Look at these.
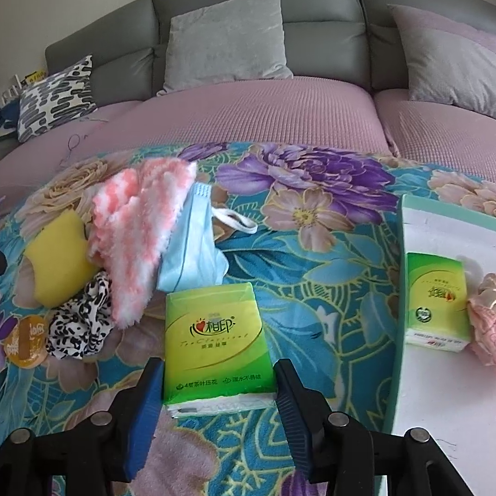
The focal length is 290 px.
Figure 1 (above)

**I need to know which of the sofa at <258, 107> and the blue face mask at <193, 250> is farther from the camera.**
The sofa, it's more distant.

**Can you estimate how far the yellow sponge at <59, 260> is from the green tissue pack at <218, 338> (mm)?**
About 192 millimetres.

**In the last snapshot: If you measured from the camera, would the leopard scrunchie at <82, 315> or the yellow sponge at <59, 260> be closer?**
Looks like the leopard scrunchie.

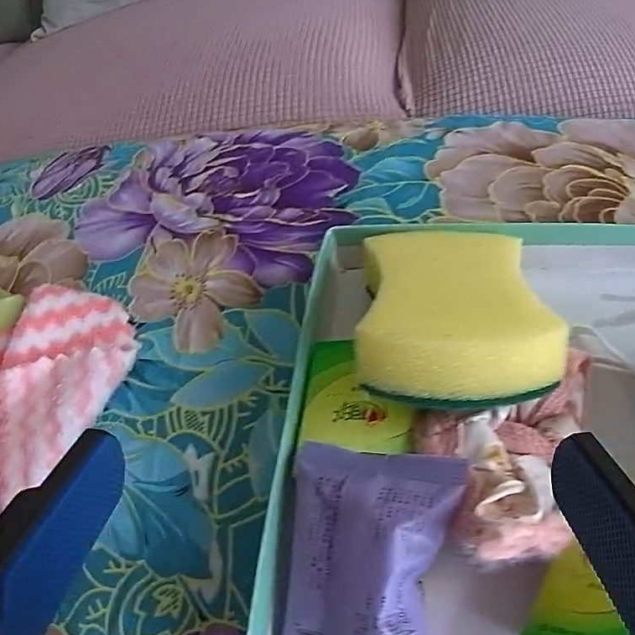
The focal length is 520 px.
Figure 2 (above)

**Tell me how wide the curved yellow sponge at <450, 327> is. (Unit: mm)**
Probably around 74 millimetres.

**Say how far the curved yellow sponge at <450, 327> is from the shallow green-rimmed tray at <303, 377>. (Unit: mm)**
Straight line: 70 millimetres.

